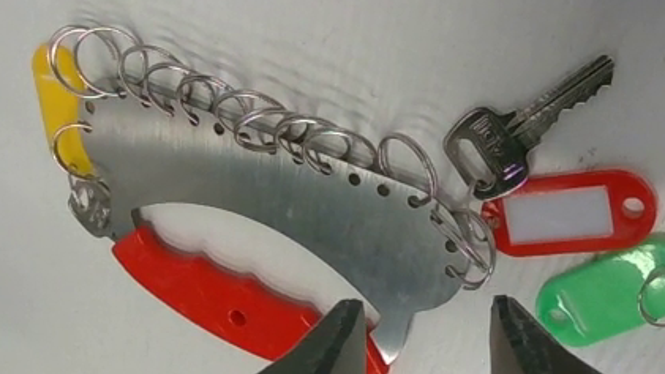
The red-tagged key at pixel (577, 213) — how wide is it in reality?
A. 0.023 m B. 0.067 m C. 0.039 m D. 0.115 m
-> A
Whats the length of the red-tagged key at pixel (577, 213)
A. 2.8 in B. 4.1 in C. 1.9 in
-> C
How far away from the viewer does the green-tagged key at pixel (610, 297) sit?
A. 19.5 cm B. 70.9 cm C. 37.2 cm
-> A
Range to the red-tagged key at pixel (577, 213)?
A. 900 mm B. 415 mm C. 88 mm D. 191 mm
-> D
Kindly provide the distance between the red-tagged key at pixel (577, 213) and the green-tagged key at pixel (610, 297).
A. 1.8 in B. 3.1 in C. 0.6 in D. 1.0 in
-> D
